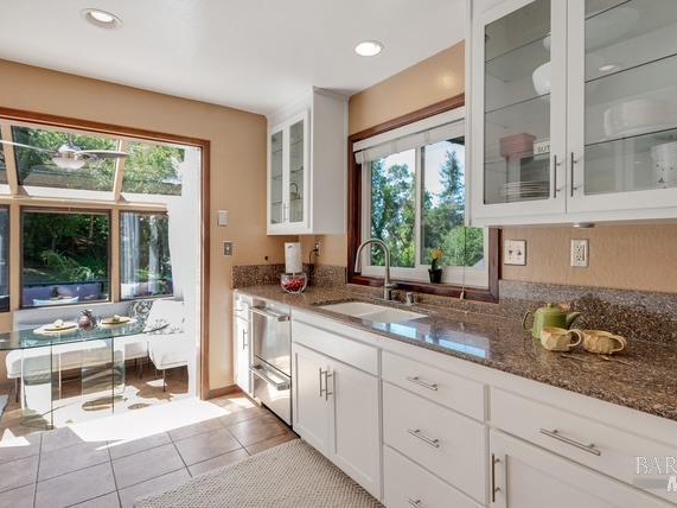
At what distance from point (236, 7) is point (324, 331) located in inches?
65.4

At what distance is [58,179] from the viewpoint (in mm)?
4232

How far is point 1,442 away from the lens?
2.56 metres

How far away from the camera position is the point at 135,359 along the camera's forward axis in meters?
4.05

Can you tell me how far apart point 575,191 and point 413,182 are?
1.34 m

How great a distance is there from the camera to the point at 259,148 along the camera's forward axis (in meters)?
3.39

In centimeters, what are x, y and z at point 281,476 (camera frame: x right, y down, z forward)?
(-31, 121, 208)

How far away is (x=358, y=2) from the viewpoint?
1.78 metres

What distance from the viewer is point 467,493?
133 cm

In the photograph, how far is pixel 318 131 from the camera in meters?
2.80

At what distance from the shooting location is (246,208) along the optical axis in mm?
3321

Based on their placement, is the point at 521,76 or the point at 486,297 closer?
the point at 521,76

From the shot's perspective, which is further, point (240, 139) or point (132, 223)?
point (132, 223)

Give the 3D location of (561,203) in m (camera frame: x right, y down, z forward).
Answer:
(0.80, -0.18, 1.34)

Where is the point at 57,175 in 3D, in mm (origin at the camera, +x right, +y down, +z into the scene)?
(-3001, -844, 4204)

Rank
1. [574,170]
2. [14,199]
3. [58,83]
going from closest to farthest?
[574,170] → [58,83] → [14,199]

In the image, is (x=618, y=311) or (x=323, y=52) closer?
(x=618, y=311)

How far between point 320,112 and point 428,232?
1.19 meters

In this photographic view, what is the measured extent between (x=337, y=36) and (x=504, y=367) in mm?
1847

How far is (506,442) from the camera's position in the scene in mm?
1196

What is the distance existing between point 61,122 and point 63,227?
7.42ft

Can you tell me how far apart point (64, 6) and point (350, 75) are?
1536mm

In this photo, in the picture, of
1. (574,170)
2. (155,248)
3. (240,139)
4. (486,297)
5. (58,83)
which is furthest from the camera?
(155,248)
